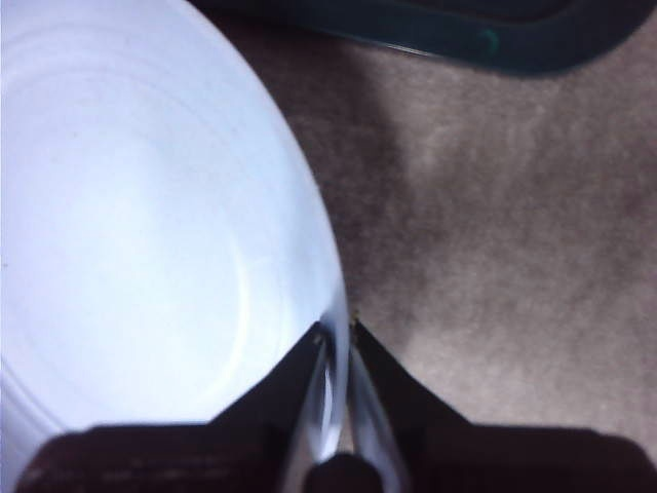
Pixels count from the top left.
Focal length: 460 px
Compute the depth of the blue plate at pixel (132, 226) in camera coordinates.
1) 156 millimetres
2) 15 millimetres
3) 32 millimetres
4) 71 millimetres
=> 1
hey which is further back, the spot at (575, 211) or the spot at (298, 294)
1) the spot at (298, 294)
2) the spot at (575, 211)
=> 1
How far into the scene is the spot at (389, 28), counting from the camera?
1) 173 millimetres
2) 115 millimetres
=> 2
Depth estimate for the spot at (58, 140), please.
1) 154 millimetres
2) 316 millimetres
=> 1
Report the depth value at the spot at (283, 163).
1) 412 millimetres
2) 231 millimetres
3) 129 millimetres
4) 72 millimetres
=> 3
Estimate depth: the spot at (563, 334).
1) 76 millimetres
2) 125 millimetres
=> 2
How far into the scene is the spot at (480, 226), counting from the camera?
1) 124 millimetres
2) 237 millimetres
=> 1
